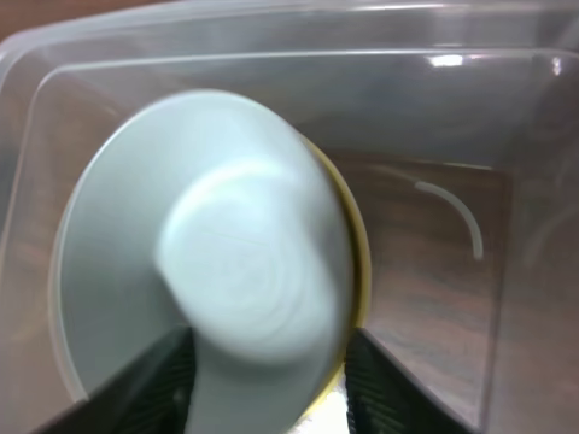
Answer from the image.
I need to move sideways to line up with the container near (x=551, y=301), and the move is 10.7cm right.
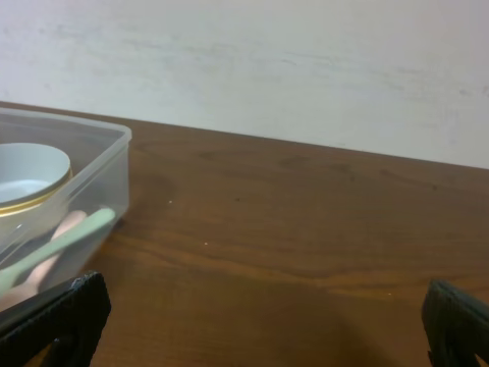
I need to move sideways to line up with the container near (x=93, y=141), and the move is 18.4cm left.
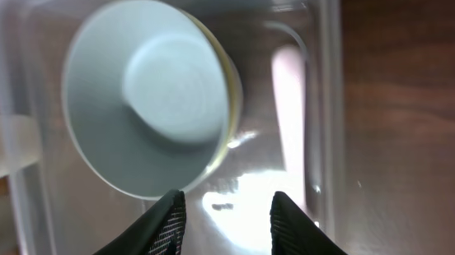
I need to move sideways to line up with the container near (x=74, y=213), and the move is 16.8cm left.
